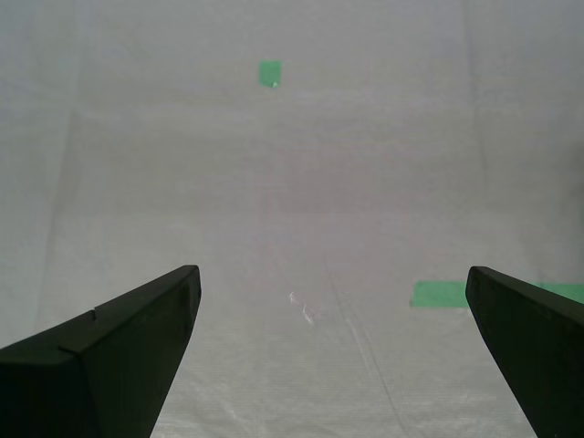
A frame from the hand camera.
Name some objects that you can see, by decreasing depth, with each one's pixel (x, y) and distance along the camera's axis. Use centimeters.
small green tape square: [270, 71]; 29.8 cm
green tape strip: [427, 294]; 25.5 cm

